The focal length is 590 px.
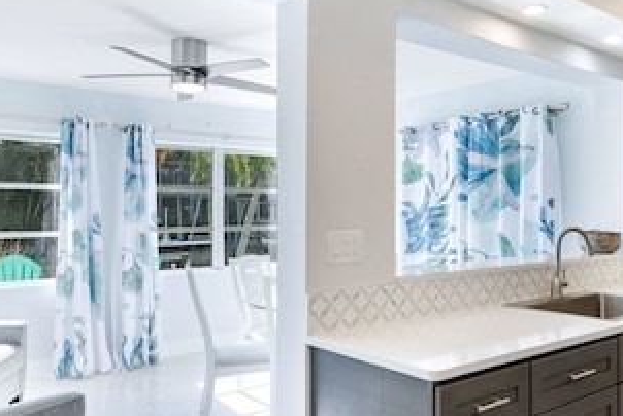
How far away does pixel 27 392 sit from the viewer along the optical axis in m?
4.55

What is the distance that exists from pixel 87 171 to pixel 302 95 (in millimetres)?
3476

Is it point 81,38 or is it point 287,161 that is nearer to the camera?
point 287,161

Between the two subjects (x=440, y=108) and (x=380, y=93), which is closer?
(x=380, y=93)

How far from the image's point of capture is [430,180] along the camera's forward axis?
5.29 metres

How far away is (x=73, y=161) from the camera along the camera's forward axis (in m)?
5.03

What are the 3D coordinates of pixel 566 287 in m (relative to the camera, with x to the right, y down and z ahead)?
(1.40, 0.43, 3.12)

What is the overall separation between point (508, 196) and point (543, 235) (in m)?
0.44

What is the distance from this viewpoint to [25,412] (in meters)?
2.26

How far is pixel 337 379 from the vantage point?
200 centimetres

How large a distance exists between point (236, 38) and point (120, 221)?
2.30 meters

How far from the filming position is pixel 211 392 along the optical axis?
3613mm

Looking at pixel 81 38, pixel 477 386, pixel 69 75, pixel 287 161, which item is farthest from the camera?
pixel 69 75

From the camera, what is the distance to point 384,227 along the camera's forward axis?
2347 mm

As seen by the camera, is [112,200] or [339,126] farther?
[112,200]

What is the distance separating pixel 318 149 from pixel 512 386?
1047mm

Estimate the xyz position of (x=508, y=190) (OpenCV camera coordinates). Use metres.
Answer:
(1.56, -0.14, 4.53)

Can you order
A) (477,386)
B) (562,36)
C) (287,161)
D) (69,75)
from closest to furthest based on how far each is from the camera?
(477,386) < (287,161) < (562,36) < (69,75)

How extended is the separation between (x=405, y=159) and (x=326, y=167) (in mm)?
3532

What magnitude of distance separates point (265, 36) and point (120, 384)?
2891 millimetres

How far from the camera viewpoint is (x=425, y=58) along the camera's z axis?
416 centimetres

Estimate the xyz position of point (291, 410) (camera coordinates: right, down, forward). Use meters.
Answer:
(-0.06, 0.75, 2.17)

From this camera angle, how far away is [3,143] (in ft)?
16.7
